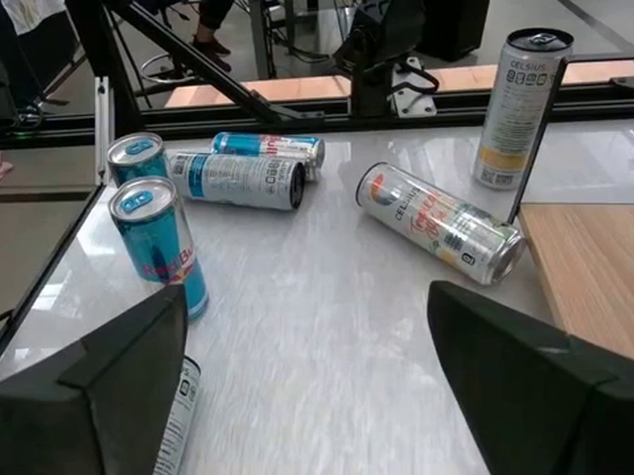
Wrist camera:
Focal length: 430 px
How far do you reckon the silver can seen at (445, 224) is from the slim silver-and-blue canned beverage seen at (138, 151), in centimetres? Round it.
28 cm

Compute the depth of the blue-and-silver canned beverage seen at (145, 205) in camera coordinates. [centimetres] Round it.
32 cm

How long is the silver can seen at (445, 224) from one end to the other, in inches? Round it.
6 in

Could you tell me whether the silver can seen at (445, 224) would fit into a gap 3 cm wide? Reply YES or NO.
NO

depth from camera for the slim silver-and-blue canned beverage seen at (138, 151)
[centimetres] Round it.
38 cm

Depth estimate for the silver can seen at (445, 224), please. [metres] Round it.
0.38 m

